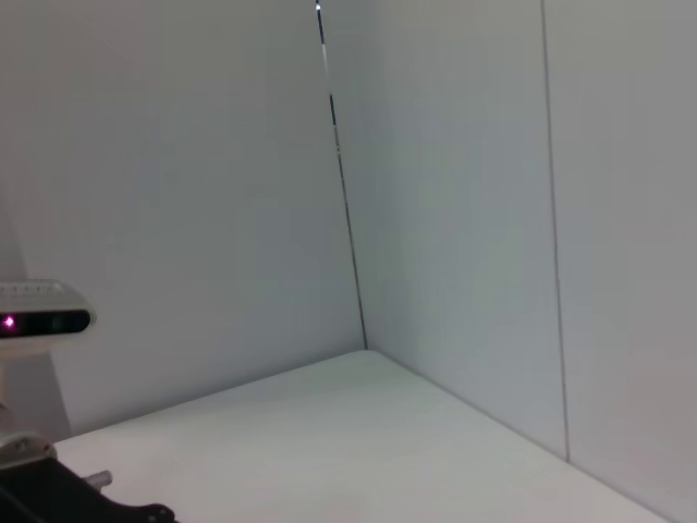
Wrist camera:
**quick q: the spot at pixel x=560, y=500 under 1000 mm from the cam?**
yes

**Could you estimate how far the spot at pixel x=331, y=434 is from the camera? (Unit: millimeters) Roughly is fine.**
700 mm

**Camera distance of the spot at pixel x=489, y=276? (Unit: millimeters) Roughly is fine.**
622 mm

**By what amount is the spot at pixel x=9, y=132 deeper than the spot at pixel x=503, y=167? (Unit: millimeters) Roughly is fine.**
129 mm

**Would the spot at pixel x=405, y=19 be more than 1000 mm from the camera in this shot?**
no

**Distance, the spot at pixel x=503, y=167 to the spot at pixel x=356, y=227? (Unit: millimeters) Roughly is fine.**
314 mm

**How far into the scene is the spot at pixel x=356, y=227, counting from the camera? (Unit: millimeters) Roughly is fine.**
849 mm

